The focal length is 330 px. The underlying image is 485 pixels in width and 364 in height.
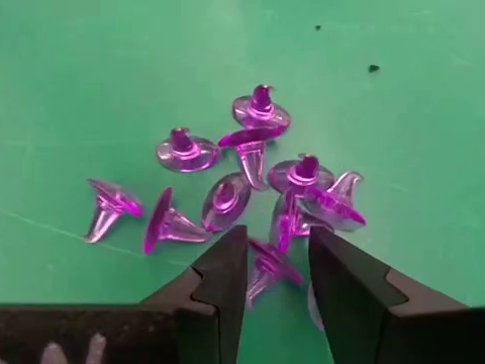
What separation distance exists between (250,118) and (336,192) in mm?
44

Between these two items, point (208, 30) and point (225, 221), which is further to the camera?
point (208, 30)

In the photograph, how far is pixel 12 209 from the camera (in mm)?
125

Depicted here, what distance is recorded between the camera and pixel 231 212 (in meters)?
0.122

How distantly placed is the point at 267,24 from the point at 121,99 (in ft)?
0.243

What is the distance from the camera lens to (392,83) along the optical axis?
0.141 m

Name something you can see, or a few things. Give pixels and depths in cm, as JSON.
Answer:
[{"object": "green mat", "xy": [448, 152], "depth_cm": 13.1}]

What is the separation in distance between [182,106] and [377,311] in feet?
0.356

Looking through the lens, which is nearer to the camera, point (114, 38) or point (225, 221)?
point (225, 221)

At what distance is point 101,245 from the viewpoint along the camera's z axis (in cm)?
12.1

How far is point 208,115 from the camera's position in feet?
0.448

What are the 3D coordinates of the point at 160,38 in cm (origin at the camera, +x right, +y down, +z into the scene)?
(-3.8, -6.6, 15.0)

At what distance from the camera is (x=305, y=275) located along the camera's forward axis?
0.382 feet

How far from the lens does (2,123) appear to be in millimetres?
138

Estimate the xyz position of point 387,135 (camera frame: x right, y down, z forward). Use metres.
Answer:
(0.059, -0.019, 0.133)

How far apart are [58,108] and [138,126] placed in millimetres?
37

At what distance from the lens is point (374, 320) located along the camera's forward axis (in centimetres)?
6.1
